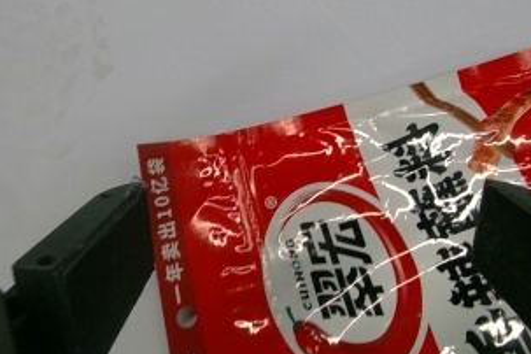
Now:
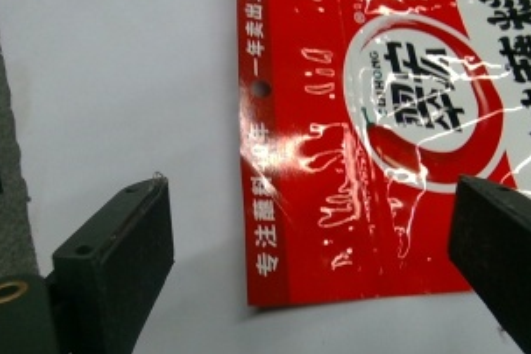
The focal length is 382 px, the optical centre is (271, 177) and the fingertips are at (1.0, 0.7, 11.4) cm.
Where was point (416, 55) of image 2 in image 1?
[330, 233]
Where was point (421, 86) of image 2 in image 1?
[340, 267]
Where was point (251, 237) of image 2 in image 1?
out of view
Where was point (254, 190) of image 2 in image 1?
out of view
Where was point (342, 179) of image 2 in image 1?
out of view
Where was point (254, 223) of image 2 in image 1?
out of view
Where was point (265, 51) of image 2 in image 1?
[185, 273]
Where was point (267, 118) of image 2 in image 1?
[197, 349]
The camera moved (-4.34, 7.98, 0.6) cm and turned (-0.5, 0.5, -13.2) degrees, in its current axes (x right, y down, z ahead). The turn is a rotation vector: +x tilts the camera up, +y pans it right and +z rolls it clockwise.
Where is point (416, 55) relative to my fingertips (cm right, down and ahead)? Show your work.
Same point in image 1: (330, 233)
Lens distortion: small
With the camera's turn undone = (330, 233) rotated by (0.5, -0.5, 13.2) degrees = (313, 241)
Disparity in y = 241 - 55 = 186 px
Pixels from centre = 241 - 177 = 64 px
Depth = (focal length · move down - pixels from centre · move ahead) / disparity = (382 · 7.98 - 64 · 0.6) / 186 = (3048.36 - 38.4) / 186 = 3009.96 / 186 = 16.2 cm
Right of the camera = (x - centre x) · depth / focal length = (416 - 271) · 16.2 / 382 = 6.1 cm
Down from the camera = (y - centre y) · depth / focal length = (55 - 177) · 16.2 / 382 = -5.2 cm
Offset = (right, down, depth) - fingertips = (6.1, -5.2, 16.2) - (1.0, 0.7, 11.4) = (5.1, -5.9, 4.8) cm
Between the fingers? no
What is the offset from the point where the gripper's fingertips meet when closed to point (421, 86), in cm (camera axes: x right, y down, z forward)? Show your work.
Same point in image 1: (340, 267)
Lens distortion: small
With the camera's turn undone = (340, 267) rotated by (0.5, -0.5, 13.2) degrees = (315, 276)
Disparity in y = 276 - 86 = 190 px
Pixels from centre = 276 - 177 = 99 px
Depth = (focal length · move down - pixels from centre · move ahead) / disparity = (382 · 7.98 - 99 · 0.6) / 190 = (3048.36 - 59.4) / 190 = 2988.96 / 190 = 15.7 cm
Right of the camera = (x - centre x) · depth / focal length = (421 - 271) · 15.7 / 382 = 6.2 cm
Down from the camera = (y - centre y) · depth / focal length = (86 - 177) · 15.7 / 382 = -3.7 cm
Offset = (right, down, depth) - fingertips = (6.2, -3.7, 15.7) - (1.0, 0.7, 11.4) = (5.2, -4.4, 4.3) cm
Between the fingers? no
